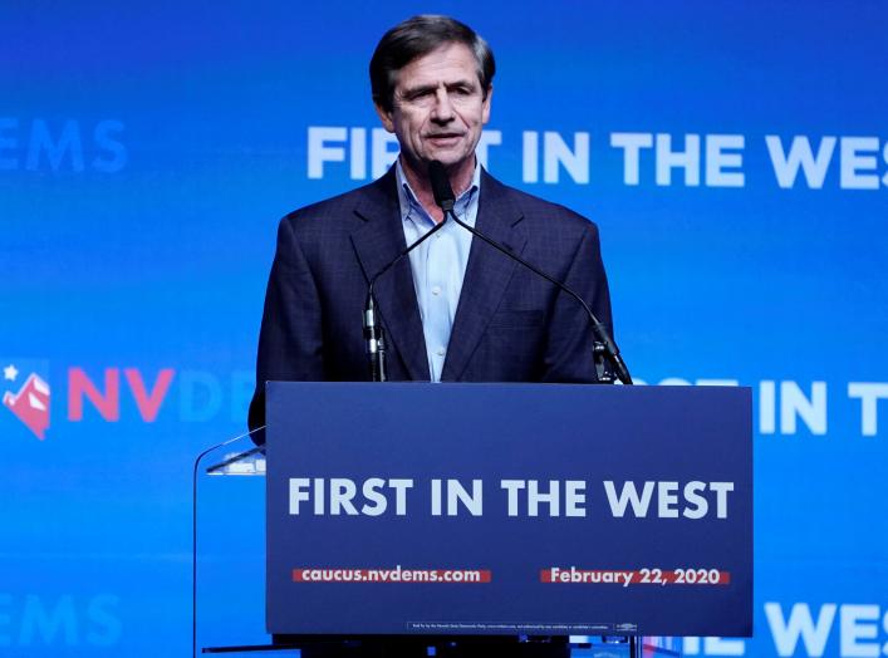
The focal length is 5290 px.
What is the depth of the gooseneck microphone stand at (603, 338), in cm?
754.6
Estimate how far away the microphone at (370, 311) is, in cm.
752.4
